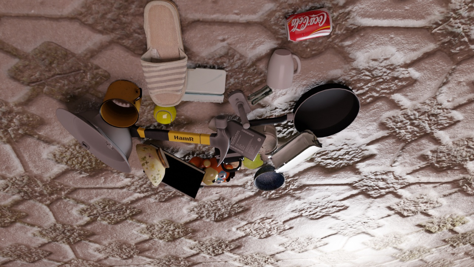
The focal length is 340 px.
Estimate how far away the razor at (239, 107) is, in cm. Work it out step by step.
Edges: (230, 92), (249, 126)
Actual size across the line of sight ≈ 11.4 cm
Apparent size = sqrt((249 - 230)^2 + (126 - 92)^2) = 39 px
Distance = focal length * actual size / apparent size = 340 * 11.4 / 39 = 99.4 cm
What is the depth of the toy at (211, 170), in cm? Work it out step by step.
Edges: (188, 162), (231, 165)
Actual size across the line of sight ≈ 14.9 cm
Apparent size = sqrt((231 - 188)^2 + (165 - 162)^2) = 43 px
Distance = focal length * actual size / apparent size = 340 * 14.9 / 43 = 117.8 cm
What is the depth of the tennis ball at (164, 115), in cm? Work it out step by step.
Edges: (153, 114), (176, 114)
Actual size across the line of sight ≈ 6.7 cm
Apparent size = 176 - 153 = 23 px
Distance = focal length * actual size / apparent size = 340 * 6.7 / 23 = 99.0 cm
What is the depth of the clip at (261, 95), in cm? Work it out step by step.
Edges: (249, 101), (270, 88)
Actual size across the line of sight ≈ 7.3 cm
Apparent size = sqrt((270 - 249)^2 + (101 - 88)^2) = 25 px
Distance = focal length * actual size / apparent size = 340 * 7.3 / 25 = 99.3 cm
